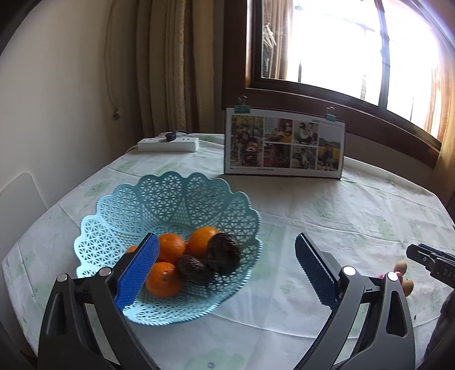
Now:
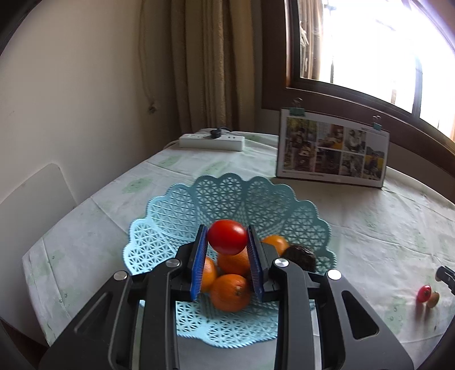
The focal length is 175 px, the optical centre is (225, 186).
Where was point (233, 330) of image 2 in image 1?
[161, 313]
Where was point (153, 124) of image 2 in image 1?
[117, 131]
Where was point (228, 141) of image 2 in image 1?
[182, 143]
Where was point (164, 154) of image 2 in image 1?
[124, 159]
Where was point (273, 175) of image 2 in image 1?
[222, 172]
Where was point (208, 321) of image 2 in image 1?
[142, 305]
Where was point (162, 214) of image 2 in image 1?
[110, 211]
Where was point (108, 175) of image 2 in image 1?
[76, 182]
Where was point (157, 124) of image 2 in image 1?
[121, 131]
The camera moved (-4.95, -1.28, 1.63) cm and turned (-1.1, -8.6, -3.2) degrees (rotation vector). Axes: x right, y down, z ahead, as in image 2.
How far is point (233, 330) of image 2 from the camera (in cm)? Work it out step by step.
Same point in image 1: (161, 313)
Lens distortion: too large to triangulate
Depth ≈ 10.7 cm
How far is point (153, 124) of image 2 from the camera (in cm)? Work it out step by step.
Same point in image 1: (117, 131)
Lens distortion: too large to triangulate
Depth ≈ 71.1 cm
